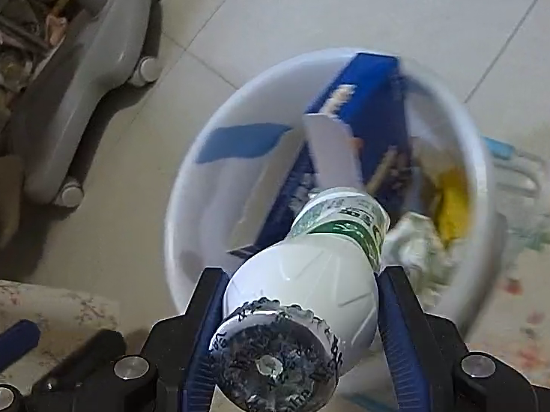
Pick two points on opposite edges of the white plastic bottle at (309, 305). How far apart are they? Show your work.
Actual size: about 3.6 cm
Endpoints: (249, 259), (367, 349)
Size in the image = sqrt((367 - 249)^2 + (349 - 259)^2) = 148 px
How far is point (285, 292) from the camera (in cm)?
10.0
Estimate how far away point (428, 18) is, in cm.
62.0
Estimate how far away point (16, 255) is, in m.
1.013
